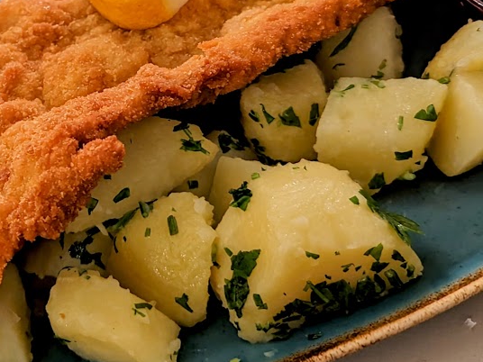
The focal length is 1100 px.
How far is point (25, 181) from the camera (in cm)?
36.1
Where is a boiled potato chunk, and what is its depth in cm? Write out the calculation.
Position in the image: (306, 251)
Edges: (212, 282), (410, 223)
Apparent span = √((410 - 212)² + (282 - 223)²) = 207 px
Real span ≈ 6.4 cm
Depth = focal length · real span / apparent span = 1100 · 6.4 / 207 = 34.0 cm
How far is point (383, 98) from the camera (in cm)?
37.6
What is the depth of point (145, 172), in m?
0.375
